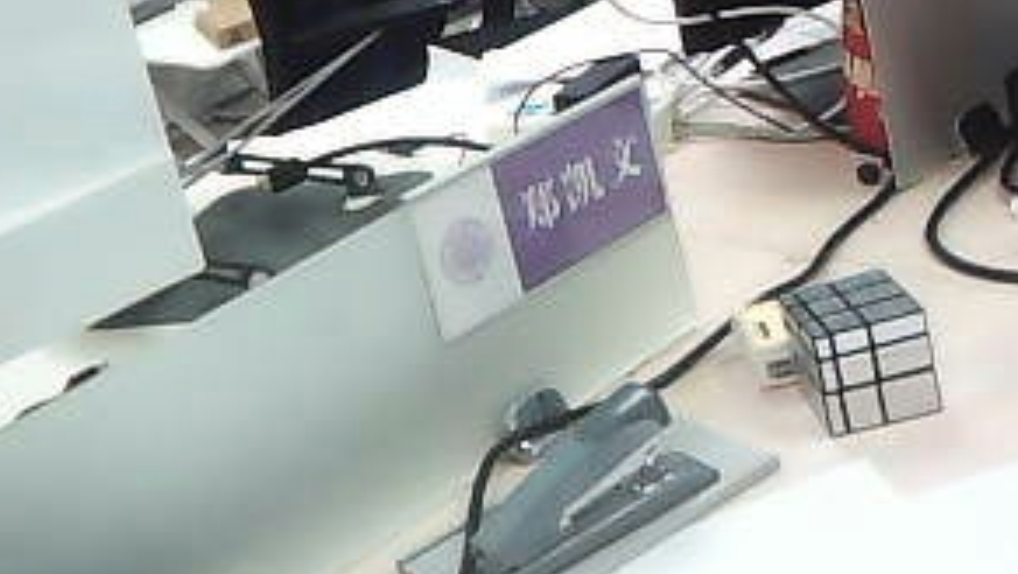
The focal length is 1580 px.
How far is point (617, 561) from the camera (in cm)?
77.1
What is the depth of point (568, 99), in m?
1.25
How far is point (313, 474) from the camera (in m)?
0.82
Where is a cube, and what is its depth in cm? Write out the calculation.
Pixel: (858, 330)
Edges: (845, 277), (882, 426)
Size in the image = sqrt((882 - 845)**2 + (426 - 277)**2) = 154 px
Physical size ~ 7.9 cm
Depth = focal length * physical size / size in the image = 1580 * 7.9 / 154 = 81.1 cm
